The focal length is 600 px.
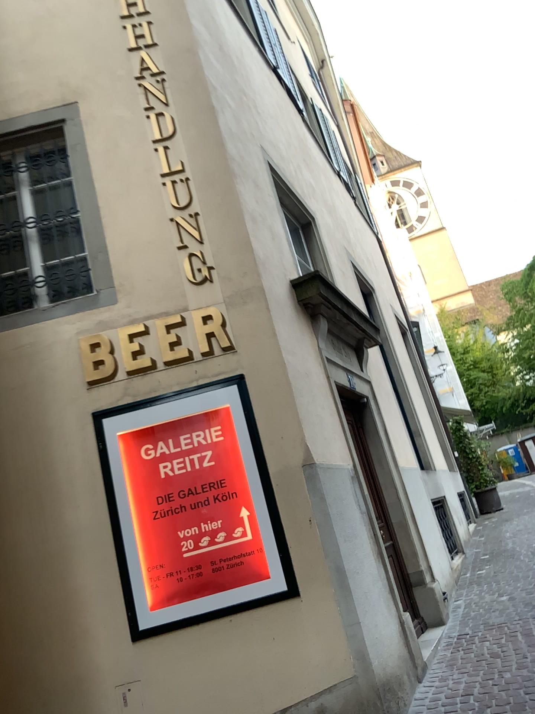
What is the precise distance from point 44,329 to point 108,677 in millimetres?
2293

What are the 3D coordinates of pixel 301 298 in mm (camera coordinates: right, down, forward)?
(265, -463, 4895)

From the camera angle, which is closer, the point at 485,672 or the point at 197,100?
the point at 485,672

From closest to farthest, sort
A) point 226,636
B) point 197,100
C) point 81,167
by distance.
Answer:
point 226,636
point 81,167
point 197,100

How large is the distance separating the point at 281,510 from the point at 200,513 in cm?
54

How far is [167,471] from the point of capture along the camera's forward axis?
399cm

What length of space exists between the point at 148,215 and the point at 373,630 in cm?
330

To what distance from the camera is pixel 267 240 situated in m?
4.91

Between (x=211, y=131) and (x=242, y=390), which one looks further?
(x=211, y=131)

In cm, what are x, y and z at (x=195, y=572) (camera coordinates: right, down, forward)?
(-47, 138, 380)

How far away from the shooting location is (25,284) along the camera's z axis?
4441 millimetres

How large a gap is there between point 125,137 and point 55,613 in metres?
3.45

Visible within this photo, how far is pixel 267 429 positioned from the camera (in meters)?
3.95

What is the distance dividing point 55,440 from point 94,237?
1522 mm

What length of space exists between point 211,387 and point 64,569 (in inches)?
57.8

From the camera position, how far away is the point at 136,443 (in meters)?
4.03

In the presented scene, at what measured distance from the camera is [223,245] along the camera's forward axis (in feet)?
14.3

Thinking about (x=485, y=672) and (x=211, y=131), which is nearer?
(x=485, y=672)

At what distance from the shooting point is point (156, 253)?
4.37m

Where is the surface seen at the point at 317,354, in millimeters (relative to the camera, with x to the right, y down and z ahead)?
(404, -7, 4922)

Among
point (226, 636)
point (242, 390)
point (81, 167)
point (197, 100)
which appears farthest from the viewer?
point (197, 100)

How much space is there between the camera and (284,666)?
356 cm

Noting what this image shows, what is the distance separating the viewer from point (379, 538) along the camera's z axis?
4777mm
